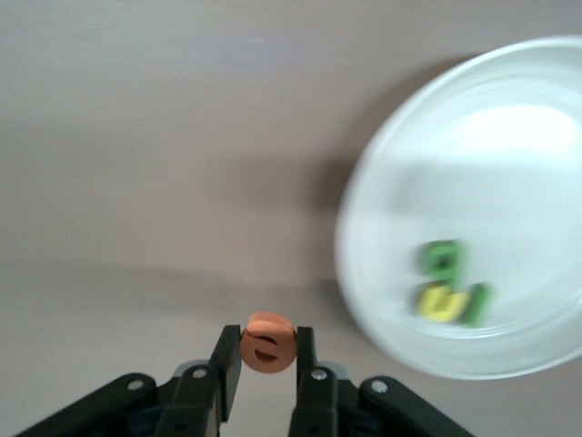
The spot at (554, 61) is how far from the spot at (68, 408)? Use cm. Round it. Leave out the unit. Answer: 25
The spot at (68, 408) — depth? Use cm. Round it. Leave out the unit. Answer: 10
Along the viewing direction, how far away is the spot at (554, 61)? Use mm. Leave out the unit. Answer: 174
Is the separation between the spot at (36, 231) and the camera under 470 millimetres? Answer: Yes.
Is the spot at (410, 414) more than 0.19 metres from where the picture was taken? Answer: No.
